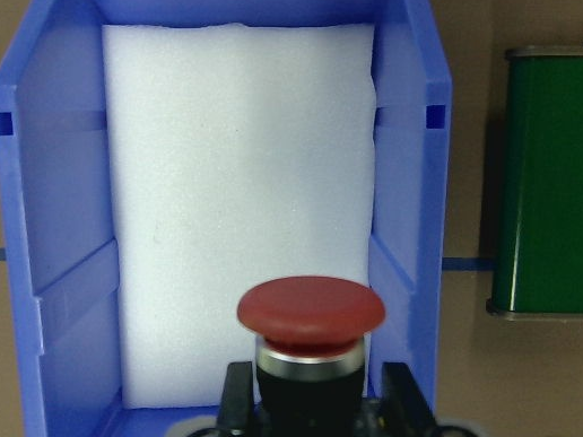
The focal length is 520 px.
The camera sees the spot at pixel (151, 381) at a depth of 367 millimetres.
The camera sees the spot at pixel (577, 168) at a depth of 306 millimetres.
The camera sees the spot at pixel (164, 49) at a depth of 324 millimetres.
